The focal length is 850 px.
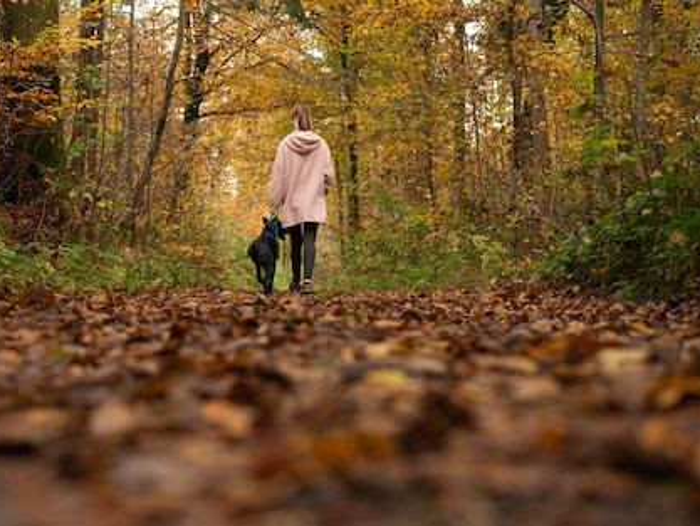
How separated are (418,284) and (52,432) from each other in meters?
13.2

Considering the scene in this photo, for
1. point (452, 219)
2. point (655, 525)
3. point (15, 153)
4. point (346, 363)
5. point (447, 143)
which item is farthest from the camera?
point (447, 143)

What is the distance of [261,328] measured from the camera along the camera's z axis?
4590 millimetres

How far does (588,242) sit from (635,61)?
536cm

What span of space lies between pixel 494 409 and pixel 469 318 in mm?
3773

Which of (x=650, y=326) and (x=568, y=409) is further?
(x=650, y=326)

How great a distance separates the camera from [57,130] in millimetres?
12194

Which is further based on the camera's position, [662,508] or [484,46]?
[484,46]

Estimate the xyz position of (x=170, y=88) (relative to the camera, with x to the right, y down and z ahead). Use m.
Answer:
(-2.94, -2.86, 13.79)

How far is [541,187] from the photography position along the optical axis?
13502 millimetres

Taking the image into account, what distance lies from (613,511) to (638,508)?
2.1 inches

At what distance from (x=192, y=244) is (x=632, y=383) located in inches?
647

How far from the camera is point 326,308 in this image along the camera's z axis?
6813mm

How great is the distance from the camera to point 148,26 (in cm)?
1771

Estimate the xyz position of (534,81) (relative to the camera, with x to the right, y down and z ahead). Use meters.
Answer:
(3.21, -3.16, 15.06)

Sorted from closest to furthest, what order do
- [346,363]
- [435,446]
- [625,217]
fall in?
[435,446], [346,363], [625,217]

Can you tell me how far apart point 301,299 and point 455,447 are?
643 cm

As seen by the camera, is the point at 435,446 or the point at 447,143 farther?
the point at 447,143

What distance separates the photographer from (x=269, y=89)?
2056 cm

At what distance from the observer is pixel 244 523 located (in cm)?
158

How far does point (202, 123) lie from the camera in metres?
20.2

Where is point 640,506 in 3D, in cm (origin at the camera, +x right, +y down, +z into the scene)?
(56, 47, 167)

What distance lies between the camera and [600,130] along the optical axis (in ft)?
26.8
